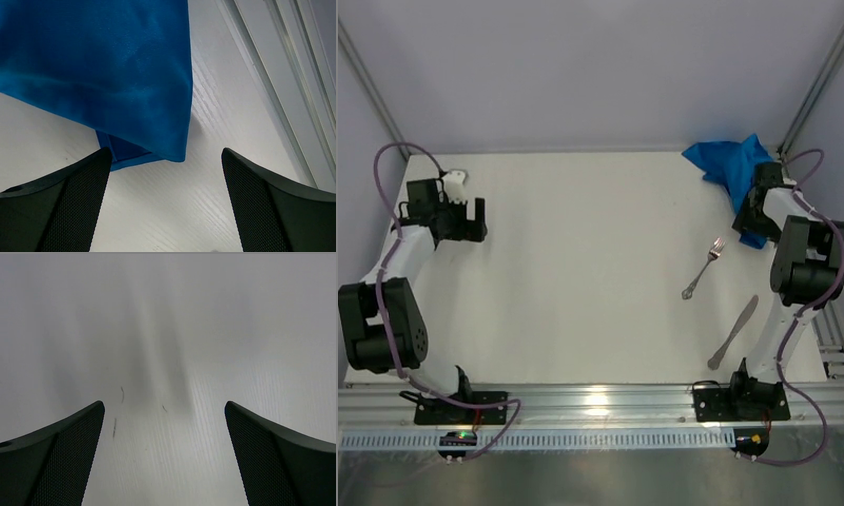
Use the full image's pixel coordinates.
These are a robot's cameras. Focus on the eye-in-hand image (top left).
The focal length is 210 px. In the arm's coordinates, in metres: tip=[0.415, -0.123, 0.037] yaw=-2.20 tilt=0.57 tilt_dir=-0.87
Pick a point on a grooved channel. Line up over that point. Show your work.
Grooved channel: pixel (278, 68)
Where the gripper would land: (162, 141)
Gap right in the image ≈ 0.097 m
Gap up in the image ≈ 0.057 m
Image right, in the arm's axes = (cos(yaw), sin(yaw)) = (cos(-2.20), sin(-2.20)) = (-0.589, -0.808)
Image up, in the arm's axes = (-sin(yaw), cos(yaw)) = (0.808, -0.589)
Move = gap right × image right + gap up × image up = 0.097 × (-0.589, -0.808) + 0.057 × (0.808, -0.589) = (-0.011, -0.112) m
Target = tip + move = (0.415, -0.123) + (-0.011, -0.112) = (0.404, -0.235) m
Distance to move = √((-0.011)² + (-0.112)²) = 0.113 m
Lined up to begin with (within 0.02 m)? 0.113 ≥ 0.02, so no
